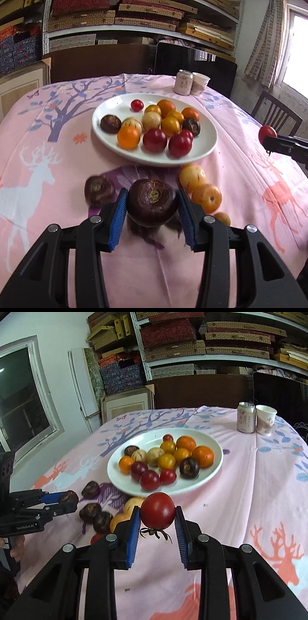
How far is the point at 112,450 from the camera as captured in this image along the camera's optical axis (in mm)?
463

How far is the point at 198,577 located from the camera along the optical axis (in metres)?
0.134

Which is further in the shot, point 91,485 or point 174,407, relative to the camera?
point 174,407

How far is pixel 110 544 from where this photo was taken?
6.7 centimetres

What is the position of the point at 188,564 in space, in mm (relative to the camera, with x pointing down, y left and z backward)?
(49, -17, -59)

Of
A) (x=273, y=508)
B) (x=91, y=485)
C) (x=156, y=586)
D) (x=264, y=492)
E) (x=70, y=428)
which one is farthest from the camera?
(x=70, y=428)

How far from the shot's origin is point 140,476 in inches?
11.09

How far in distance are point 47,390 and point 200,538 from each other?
1582mm

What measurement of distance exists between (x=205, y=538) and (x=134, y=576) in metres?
0.146

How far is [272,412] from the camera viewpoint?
30.0 cm

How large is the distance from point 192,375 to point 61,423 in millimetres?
1282

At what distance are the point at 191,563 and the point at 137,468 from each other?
234mm

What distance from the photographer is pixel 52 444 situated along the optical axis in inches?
44.59

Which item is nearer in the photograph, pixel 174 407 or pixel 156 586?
pixel 156 586

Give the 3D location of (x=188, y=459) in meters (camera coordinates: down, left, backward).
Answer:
(-0.014, -0.064, -0.273)

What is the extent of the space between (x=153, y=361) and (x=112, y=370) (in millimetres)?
539

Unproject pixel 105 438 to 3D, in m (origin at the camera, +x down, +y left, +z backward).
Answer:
(-0.108, 0.194, -0.553)

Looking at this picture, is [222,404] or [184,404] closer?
[222,404]

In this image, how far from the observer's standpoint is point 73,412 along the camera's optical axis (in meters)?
1.277

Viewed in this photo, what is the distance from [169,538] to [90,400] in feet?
5.428

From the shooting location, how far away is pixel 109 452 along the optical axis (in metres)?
0.457

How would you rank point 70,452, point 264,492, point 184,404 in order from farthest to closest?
point 184,404, point 70,452, point 264,492

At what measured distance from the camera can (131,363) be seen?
1349 millimetres
